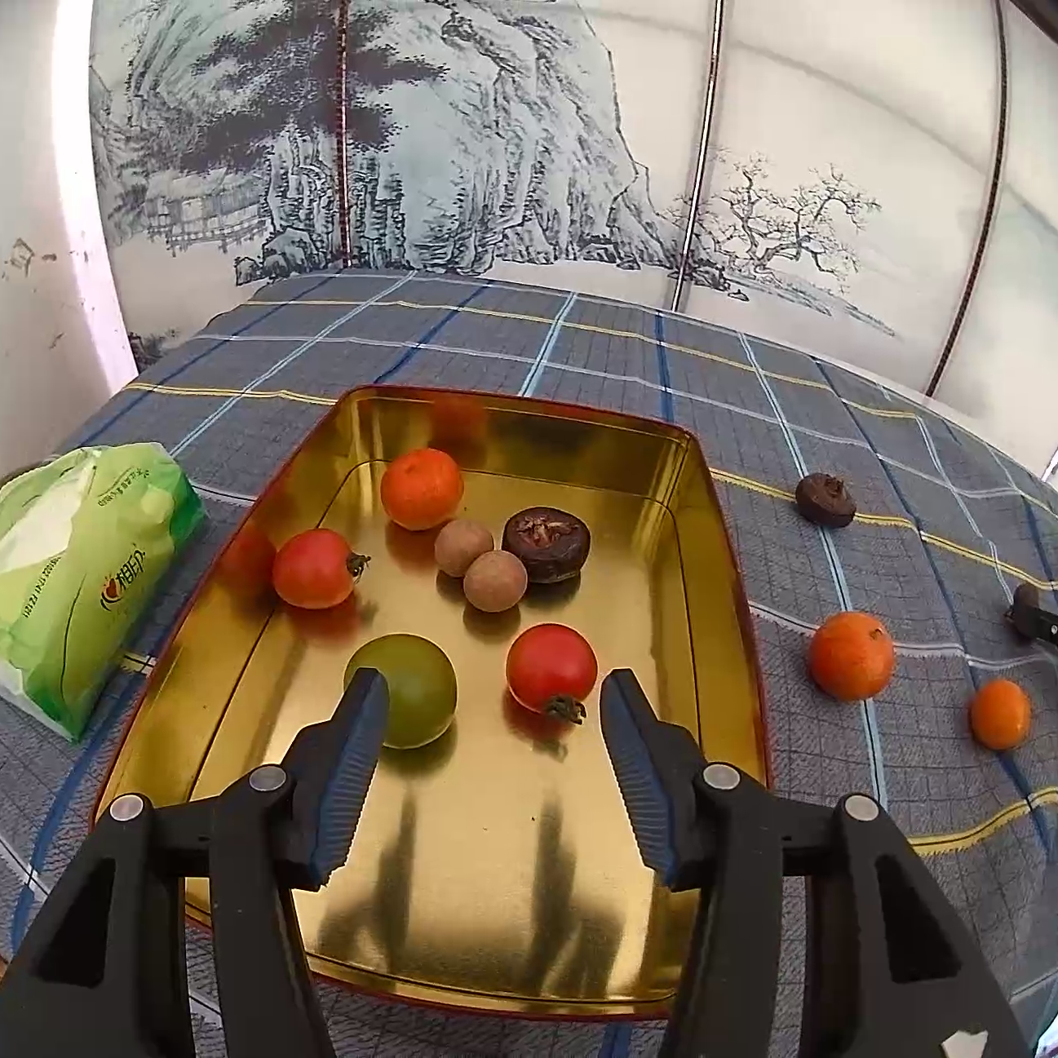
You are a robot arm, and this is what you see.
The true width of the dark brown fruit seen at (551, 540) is 3.7 cm.
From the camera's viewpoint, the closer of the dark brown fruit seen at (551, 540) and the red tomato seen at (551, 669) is the red tomato.
